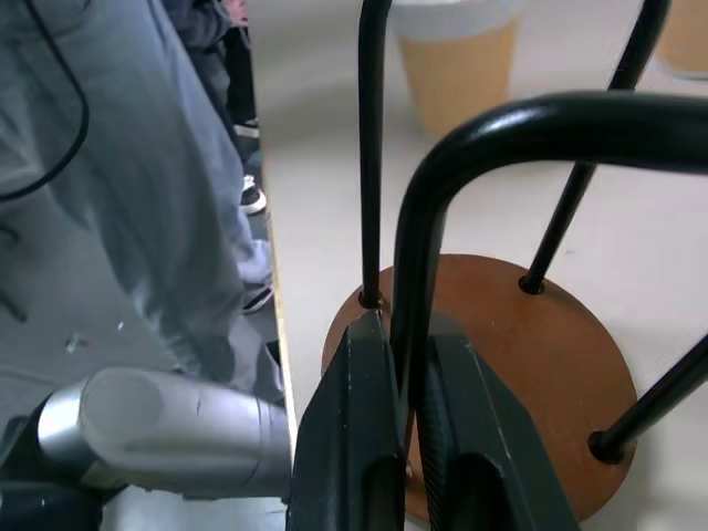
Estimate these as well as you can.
What's the range from the camera to pixel (684, 382) in millimetres? Reply in plain English.
I'd say 88 mm.
What's the range from the camera to pixel (559, 394) in millimetres? Reply in plain English.
I'd say 122 mm.
What's the range from the camera to pixel (92, 24) in millimetres? Reply in plain English.
I'd say 412 mm.
What's the range from the camera to pixel (538, 253) in millimetres? Reply in plain English.
I'd say 134 mm.
What's the range from the camera to pixel (652, 42) in millimetres? Reply in plain English.
I'd say 88 mm.
